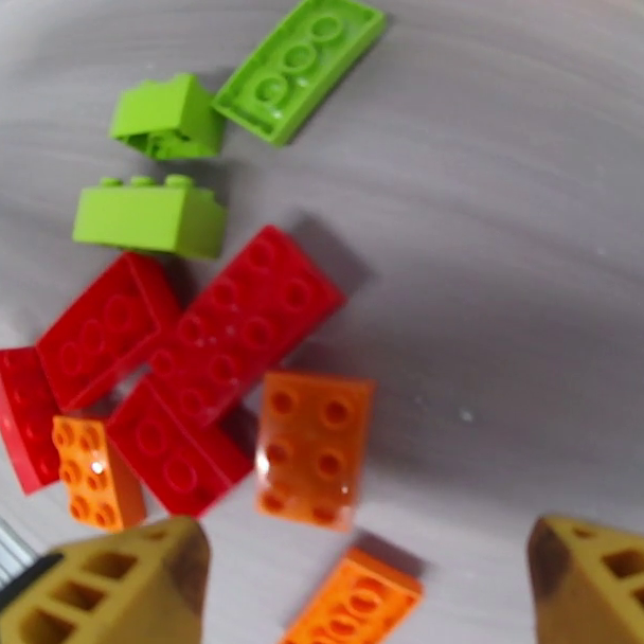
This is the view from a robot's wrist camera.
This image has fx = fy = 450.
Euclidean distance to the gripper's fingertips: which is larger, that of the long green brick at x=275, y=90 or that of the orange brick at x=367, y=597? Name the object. long green brick
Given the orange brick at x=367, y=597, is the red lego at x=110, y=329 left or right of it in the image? left
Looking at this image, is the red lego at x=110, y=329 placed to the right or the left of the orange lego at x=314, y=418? left
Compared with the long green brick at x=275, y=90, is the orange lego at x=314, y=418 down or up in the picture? down
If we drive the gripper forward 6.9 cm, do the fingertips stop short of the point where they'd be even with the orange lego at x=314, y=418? No
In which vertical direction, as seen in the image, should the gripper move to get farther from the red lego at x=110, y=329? down
